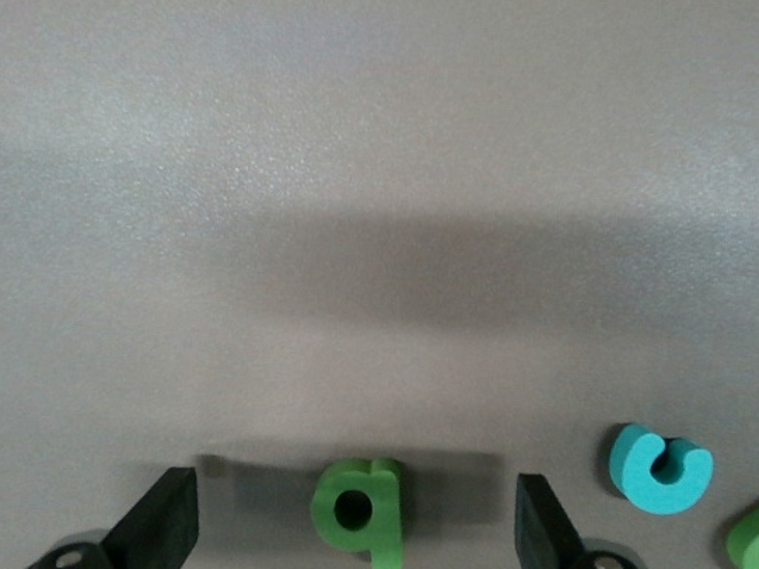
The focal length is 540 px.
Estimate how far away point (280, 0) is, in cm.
13.4
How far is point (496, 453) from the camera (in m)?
0.153
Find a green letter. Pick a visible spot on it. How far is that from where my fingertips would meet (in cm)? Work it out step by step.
Where the fingertips would meet: at (356, 498), depth ~ 16.4 cm
Green letter: at (356, 512), depth ~ 15.4 cm
Ahead = object depth - fingertip depth = 15.4 - 16.4 = -1.0 cm
Right of the fingertips ~ 0.0 cm
Down from the fingertips ~ 0.0 cm
Total distance = sqrt(ahead**2 + right**2 + down**2) = sqrt((-1.0)**2 + 0.0**2 + 0.0**2) = 1.0 cm
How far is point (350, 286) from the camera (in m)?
0.145
